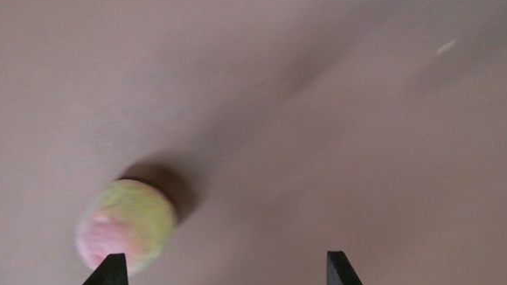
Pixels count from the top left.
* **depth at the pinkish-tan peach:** 250 mm.
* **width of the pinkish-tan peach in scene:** 78 mm.
